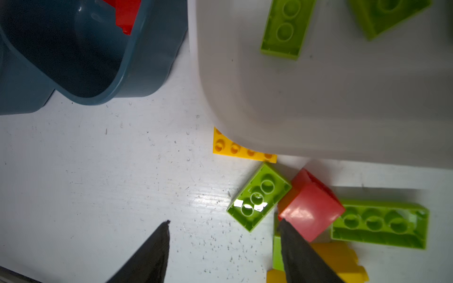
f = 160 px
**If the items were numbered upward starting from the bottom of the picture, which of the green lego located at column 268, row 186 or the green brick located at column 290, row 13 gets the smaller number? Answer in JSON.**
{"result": "the green lego"}

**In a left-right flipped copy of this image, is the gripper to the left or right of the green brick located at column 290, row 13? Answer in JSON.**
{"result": "right"}

